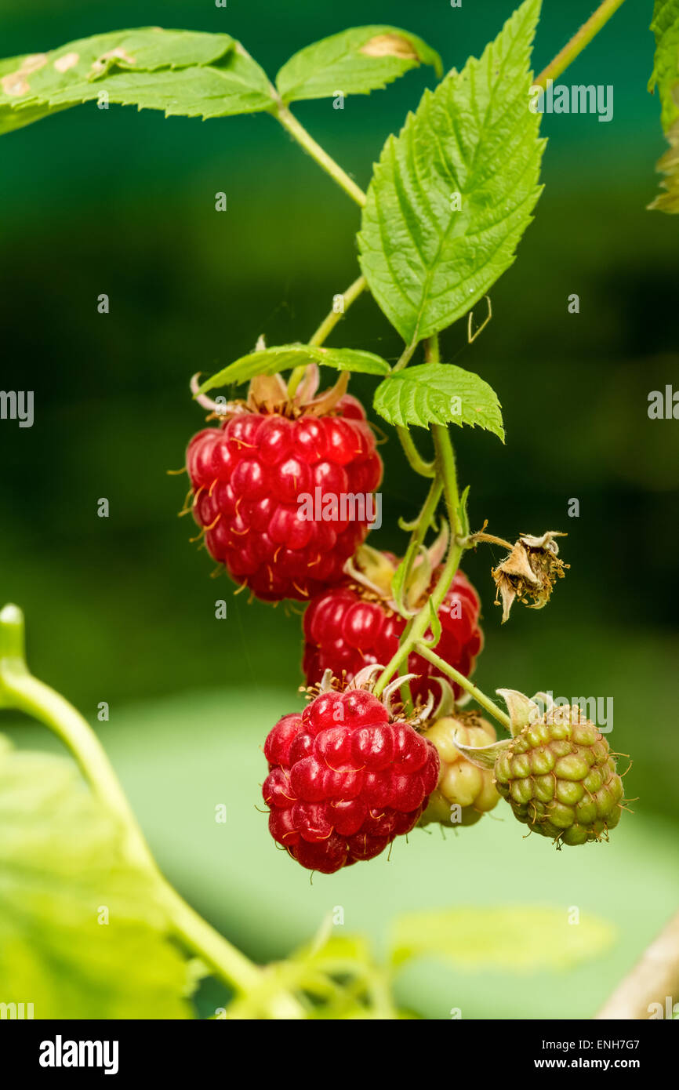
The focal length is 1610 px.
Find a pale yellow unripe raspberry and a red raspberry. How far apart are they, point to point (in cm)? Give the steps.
Pale yellow unripe raspberry: pixel (460, 772), depth ≈ 16.1 cm
Red raspberry: pixel (271, 488), depth ≈ 17.2 cm
Offset across the image ≈ 3.4 cm
Depth offset = 17.2 - 16.1 = 1.1 cm
Straight-line distance = √(offset across the image² + depth offset²) = √(3.4² + 1.1²) = 3.6 cm
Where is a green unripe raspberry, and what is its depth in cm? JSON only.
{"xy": [561, 779], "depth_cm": 14.9}
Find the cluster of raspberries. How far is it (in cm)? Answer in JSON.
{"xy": [357, 632], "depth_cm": 16.8}
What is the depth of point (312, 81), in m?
0.19
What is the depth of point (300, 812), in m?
0.15
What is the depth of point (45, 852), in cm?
11.9
